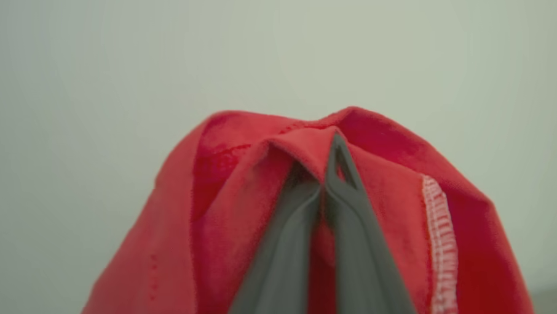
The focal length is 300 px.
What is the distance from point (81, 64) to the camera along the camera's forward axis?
13.41 inches

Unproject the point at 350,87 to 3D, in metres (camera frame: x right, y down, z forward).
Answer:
(0.097, -0.093, 0.395)

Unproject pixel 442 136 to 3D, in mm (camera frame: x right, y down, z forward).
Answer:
(252, -31, 445)

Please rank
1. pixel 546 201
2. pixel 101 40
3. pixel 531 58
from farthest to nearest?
pixel 546 201 → pixel 531 58 → pixel 101 40

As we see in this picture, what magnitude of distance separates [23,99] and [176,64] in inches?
6.53

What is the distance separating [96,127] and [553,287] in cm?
80.9

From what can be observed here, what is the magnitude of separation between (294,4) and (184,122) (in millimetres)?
194

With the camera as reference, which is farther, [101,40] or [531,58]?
[531,58]

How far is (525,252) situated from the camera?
574 mm

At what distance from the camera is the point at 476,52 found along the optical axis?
40.2cm

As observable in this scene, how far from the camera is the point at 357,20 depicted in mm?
364

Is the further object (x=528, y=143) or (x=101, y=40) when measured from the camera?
(x=528, y=143)

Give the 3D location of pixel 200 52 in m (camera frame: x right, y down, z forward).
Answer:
(-0.089, -0.122, 0.353)

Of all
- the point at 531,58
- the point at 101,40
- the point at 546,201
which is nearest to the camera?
the point at 101,40

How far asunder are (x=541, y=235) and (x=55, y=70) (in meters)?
0.836

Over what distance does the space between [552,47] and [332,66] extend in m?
0.362

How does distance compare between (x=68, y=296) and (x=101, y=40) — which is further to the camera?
(x=68, y=296)

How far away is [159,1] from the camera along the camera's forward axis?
329 mm

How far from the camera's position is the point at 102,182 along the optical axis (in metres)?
0.391

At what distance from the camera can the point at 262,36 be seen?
356 mm

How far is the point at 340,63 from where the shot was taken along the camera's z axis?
0.382 meters

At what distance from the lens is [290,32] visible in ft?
1.180

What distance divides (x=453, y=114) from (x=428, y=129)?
4.7 centimetres
